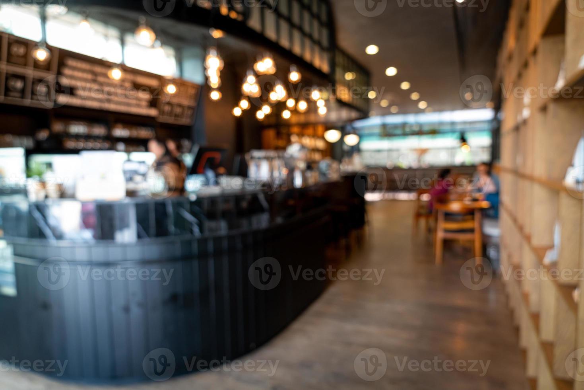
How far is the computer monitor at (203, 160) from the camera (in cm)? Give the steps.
Edges: (188, 173), (224, 149)
True span ≈ 43.1 cm
Span in the image = √((224 − 188)² + (173 − 149)²) = 43 px
Focal length ≈ 350 px
Depth = focal length × true span / span in the image = 350 × 43.1 / 43 = 350.8 cm
